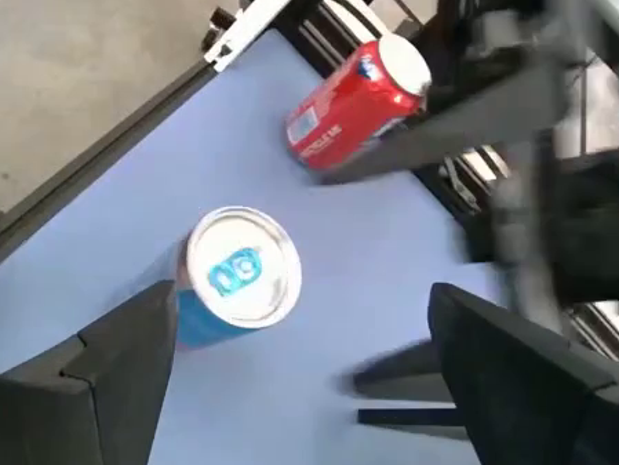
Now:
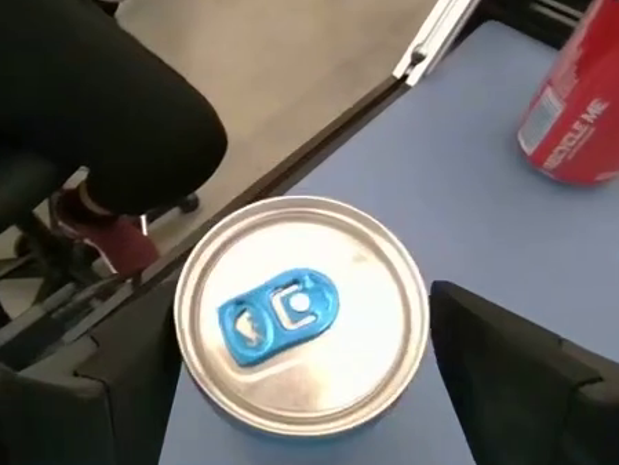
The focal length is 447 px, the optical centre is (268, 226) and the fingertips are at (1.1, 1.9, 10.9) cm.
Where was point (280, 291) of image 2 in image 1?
[238, 258]
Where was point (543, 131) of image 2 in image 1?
[304, 133]
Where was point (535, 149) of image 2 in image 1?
[297, 143]
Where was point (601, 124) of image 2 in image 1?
[336, 139]
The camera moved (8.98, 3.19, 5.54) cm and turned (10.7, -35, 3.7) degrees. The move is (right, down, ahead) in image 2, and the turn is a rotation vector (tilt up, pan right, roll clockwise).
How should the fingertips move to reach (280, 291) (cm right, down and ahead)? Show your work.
Same point in image 1: (238, 258)
Lens distortion: small
Corrected for the turn = (238, 258) rotated by (-10.7, 35, -3.7) degrees = (550, 352)
Disparity in x = 550 - 280 = 270 px
Pixels from centre = 550 - 268 = 282 px
Depth = (focal length * move right - pixels from centre * move ahead) / disparity = (447 * 8.98 - 282 * 5.54) / 270 = (4014.06 - 1562.28) / 270 = 2451.78 / 270 = 9.1 cm
Right of the camera = (x - centre x) * depth / focal length = (280 - 268) * 9.1 / 447 = 0.2 cm
Down from the camera = (y - centre y) * depth / focal length = (291 - 226) * 9.1 / 447 = 1.3 cm
From the fingertips = (right, down, depth) - fingertips = (0.2, 1.3, 9.1) - (1.1, 1.9, 10.9) = (-0.9, -0.6, -1.8) cm
Between the fingers? maybe
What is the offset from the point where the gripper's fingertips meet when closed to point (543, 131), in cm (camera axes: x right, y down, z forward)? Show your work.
Same point in image 1: (304, 133)
Lens distortion: small
Corrected for the turn = (304, 133) rotated by (-10.7, 35, -3.7) degrees = (627, 193)
Disparity in x = 627 - 543 = 84 px
Pixels from centre = 627 - 268 = 359 px
Depth = (focal length * move right - pixels from centre * move ahead) / disparity = (447 * 8.98 - 359 * 5.54) / 84 = (4014.06 - 1988.86) / 84 = 2025.2 / 84 = 24.1 cm
Right of the camera ≈ 15.1 cm
Down from the camera ≈ -5.1 cm
From the fingertips = (right, down, depth) - fingertips = (15.1, -5.1, 24.1) - (1.1, 1.9, 10.9) = (14.0, -7.0, 13.2) cm
Between the fingers? no
